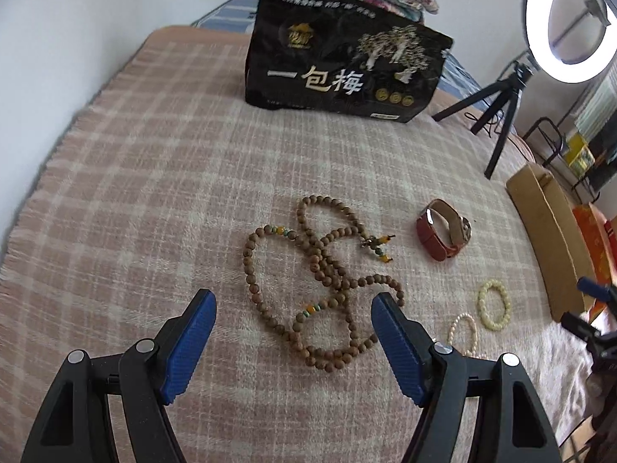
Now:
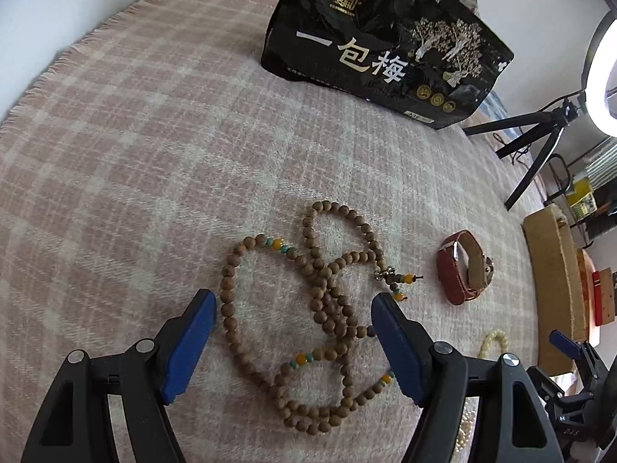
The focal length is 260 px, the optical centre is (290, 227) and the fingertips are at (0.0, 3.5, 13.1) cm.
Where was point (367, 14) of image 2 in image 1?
[319, 43]
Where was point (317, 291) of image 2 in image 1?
[313, 257]
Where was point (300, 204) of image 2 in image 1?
[293, 201]
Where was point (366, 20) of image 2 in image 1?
[319, 49]
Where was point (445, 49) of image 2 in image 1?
[390, 54]
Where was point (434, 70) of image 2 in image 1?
[386, 74]
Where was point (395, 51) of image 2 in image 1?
[349, 68]
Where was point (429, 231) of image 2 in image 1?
[405, 206]
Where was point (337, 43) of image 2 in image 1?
[301, 73]
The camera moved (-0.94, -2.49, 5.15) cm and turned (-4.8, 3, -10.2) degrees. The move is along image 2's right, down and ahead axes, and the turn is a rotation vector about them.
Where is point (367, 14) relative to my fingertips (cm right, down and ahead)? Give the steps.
In image 1: (319, 43)
Lens distortion: too large to triangulate
Depth: about 14.7 cm
Right of the camera: about 6.1 cm
Down from the camera: about -16.9 cm
From the fingertips = (right, down, depth) - fingertips = (6.1, -16.9, 14.7) - (0.0, 3.5, 13.1) = (6.1, -20.4, 1.6) cm
Would the fingertips close on that exact spot? no
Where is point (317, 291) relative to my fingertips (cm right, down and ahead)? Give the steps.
In image 1: (313, 257)
Lens distortion: small
With the camera's turn undone = (313, 257) rotated by (4.8, -3, 10.2) degrees = (296, 237)
Parallax in y = 237 - 291 = -54 px
Pixels from centre = 237 - 227 = 10 px
Depth = (focal length * move down - pixels from centre * move ahead) / parallax = (260 * (-2.49) - 10 * 5.15) / (-54) = (-647.4 - 51.5) / (-54) = -698.9 / (-54) = 12.9 cm
Right of the camera = (x - centre x) * depth / focal length = (317 - 290) * 12.9 / 260 = 1.3 cm
Down from the camera = (y - centre y) * depth / focal length = (291 - 227) * 12.9 / 260 = 3.2 cm
From the fingertips = (right, down, depth) - fingertips = (1.3, 3.2, 12.9) - (0.0, 3.5, 13.1) = (1.3, -0.3, -0.2) cm
Would the fingertips close on that exact spot? yes
